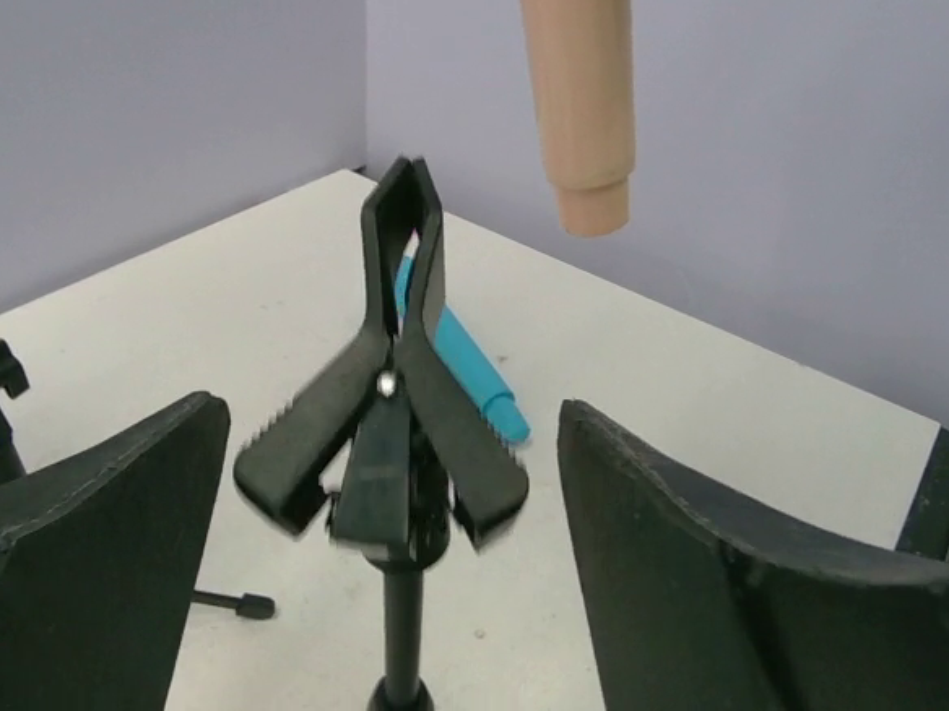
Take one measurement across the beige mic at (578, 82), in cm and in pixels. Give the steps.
Real span ≈ 2.9 cm
Opposite edges: (534, 85), (631, 80)
Span in the image = √((631 − 534)² + (85 − 80)²) = 97 px
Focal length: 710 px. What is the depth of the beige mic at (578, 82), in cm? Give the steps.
Distance from the camera = focal length × real span / span in the image = 710 × 2.9 / 97 = 21.2 cm
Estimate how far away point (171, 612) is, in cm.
12.5
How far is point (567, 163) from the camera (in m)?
0.229
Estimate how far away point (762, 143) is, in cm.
62.4
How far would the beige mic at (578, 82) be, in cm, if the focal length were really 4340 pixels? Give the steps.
Distance from the camera = focal length × real span / span in the image = 4340 × 2.9 / 97 = 129.8 cm
